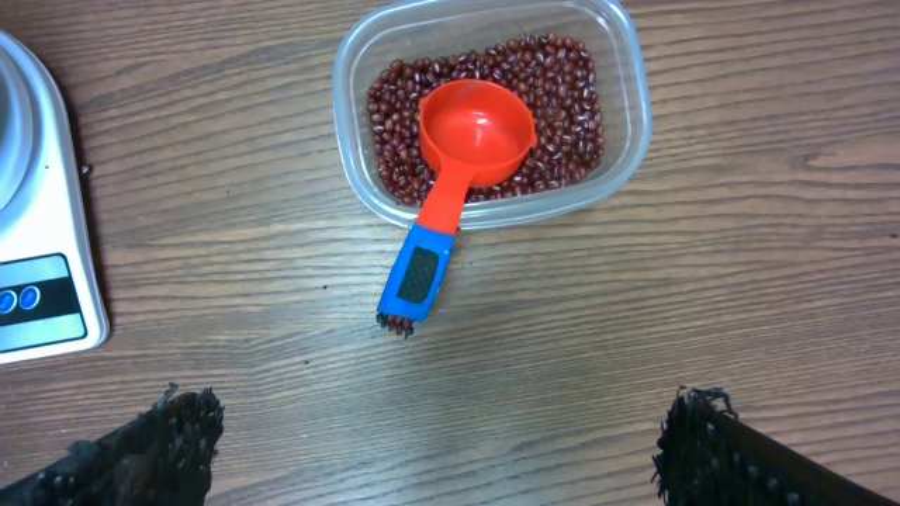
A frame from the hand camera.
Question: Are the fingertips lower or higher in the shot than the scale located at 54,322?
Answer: Lower.

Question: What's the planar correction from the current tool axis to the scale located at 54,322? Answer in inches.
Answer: 9.8 left, 3.5 down

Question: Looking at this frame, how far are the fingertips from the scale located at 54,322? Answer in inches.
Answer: 12.2

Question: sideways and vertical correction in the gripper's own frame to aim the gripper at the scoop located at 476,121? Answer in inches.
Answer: 0.6 right, 1.1 up

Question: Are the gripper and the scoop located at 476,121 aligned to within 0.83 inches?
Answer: No.

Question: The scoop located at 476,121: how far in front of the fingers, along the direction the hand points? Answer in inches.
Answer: 8.3

